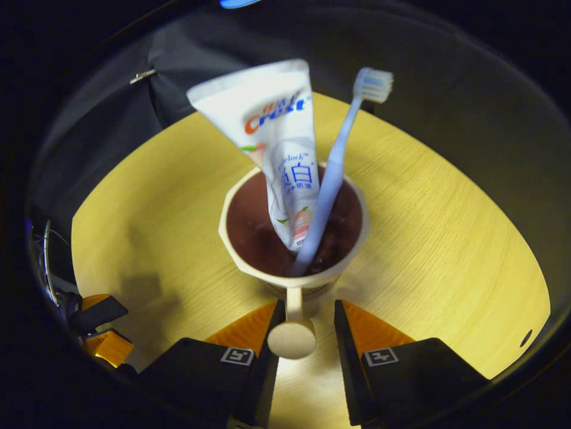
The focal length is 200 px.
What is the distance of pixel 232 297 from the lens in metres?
0.177

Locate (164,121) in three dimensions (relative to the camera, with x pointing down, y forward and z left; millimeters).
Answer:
(-433, 587, 521)

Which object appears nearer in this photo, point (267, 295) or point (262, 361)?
point (262, 361)

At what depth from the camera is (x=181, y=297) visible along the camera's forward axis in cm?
18.3

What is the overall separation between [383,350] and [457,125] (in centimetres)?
26.8

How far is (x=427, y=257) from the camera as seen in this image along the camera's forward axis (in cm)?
15.9

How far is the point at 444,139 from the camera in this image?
0.579 feet

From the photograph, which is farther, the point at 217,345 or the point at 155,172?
the point at 155,172

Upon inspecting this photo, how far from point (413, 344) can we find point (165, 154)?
44.5 centimetres

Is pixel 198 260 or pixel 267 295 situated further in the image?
pixel 198 260

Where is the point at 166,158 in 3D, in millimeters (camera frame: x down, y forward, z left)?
(-119, 300, 230)

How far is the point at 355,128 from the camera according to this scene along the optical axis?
26.4 cm

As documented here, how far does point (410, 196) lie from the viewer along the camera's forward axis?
0.196 m

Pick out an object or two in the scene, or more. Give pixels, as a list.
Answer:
- toothbrush (338,161)
- cup (250,230)
- toothpaste (279,142)

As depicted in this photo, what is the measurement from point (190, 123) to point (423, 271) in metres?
0.516

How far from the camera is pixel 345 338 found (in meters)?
0.079

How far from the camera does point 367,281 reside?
163 millimetres

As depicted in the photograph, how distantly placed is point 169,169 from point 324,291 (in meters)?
0.315
